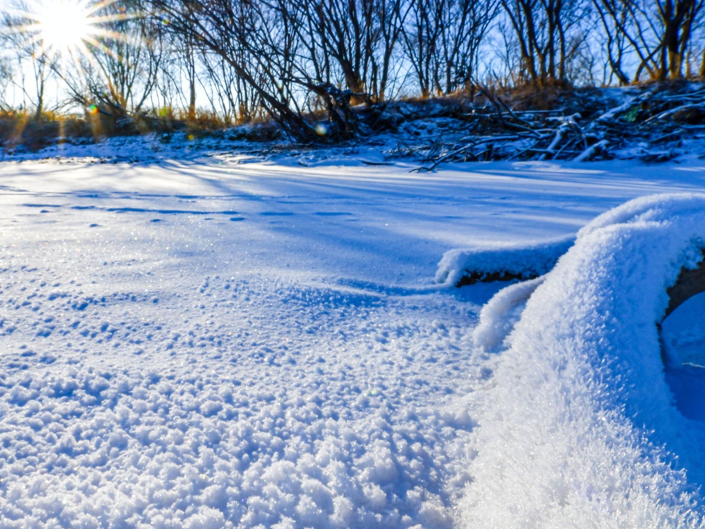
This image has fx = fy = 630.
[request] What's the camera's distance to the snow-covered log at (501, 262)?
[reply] About 1.22 metres
